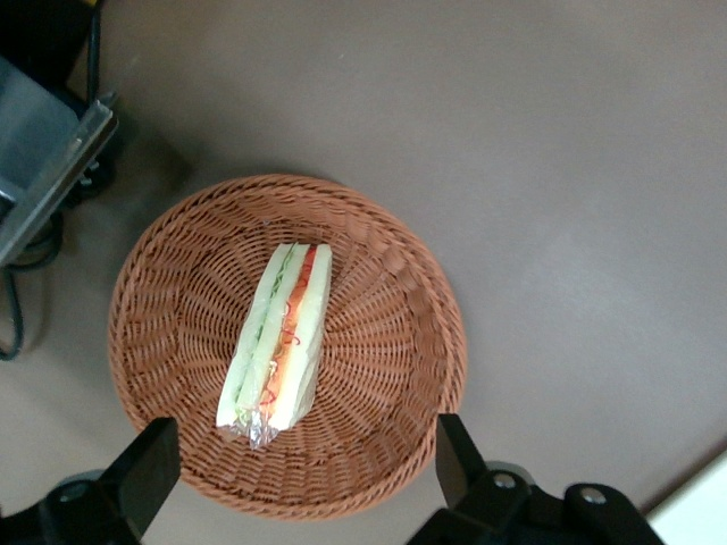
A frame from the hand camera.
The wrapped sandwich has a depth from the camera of 29.0 centimeters.
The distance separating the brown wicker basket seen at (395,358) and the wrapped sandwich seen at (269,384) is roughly 13.3 centimeters.
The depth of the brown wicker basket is 38.8 centimeters.
